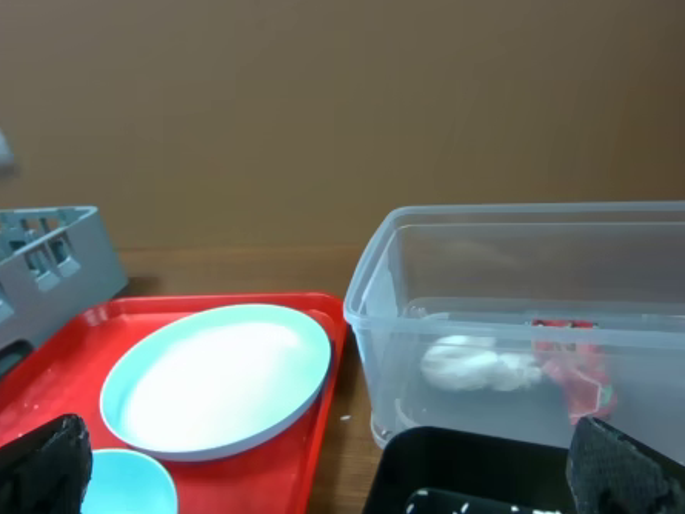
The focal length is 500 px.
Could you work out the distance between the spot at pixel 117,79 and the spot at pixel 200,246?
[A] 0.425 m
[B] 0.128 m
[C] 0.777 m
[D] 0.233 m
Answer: [D] 0.233 m
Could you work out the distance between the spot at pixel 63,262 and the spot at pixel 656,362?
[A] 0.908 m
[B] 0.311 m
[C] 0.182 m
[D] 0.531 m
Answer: [D] 0.531 m
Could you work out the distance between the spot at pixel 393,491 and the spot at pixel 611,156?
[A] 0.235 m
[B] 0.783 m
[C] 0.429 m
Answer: [C] 0.429 m
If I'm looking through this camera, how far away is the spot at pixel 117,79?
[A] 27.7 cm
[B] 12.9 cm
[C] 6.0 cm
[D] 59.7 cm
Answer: [D] 59.7 cm
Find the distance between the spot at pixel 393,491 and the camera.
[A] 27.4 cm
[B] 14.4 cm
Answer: [A] 27.4 cm
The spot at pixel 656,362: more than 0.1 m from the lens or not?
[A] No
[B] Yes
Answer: [B] Yes
